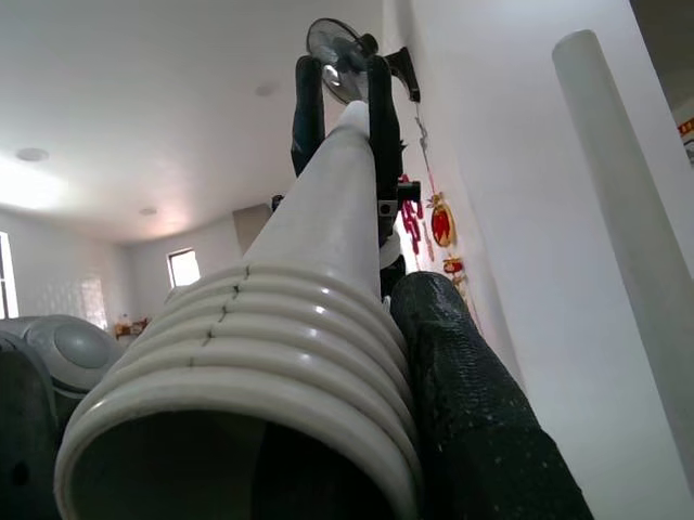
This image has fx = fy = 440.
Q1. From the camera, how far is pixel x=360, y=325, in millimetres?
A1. 65 millimetres

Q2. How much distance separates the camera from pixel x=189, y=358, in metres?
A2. 0.062 metres

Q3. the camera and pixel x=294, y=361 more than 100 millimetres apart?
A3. no

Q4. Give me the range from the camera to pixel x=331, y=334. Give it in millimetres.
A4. 64 millimetres

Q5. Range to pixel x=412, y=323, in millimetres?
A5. 74 millimetres

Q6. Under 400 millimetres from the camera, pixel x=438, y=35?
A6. no

